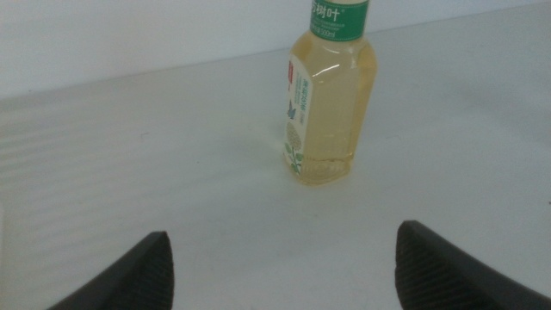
Q1. To have my jaws aim straight at the bottle, which way in my camera view: up or down?
A1. up

Q2. Compared with the jaws, is the bottle on the left or the right?
A2. right

Q3. How far past the fingertips, in the pointing direction, is the bottle?
A3. 19.6 cm

